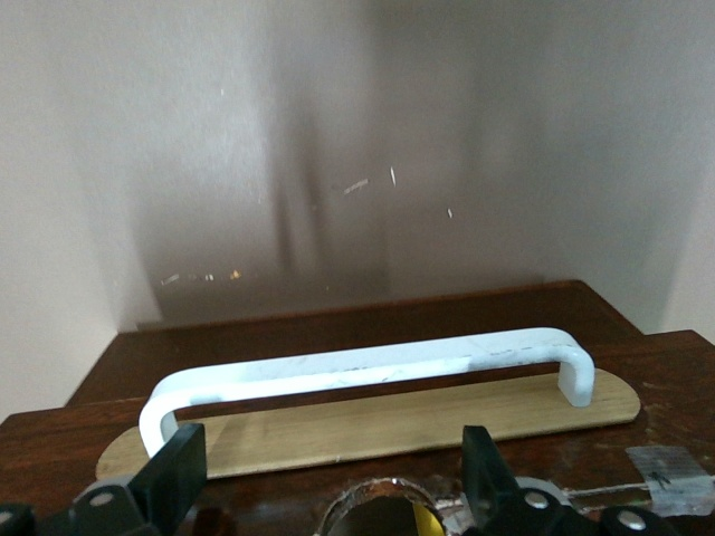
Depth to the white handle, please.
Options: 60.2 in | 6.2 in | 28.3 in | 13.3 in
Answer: 6.2 in
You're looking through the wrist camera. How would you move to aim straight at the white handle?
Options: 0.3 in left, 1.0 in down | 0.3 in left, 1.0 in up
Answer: 0.3 in left, 1.0 in up
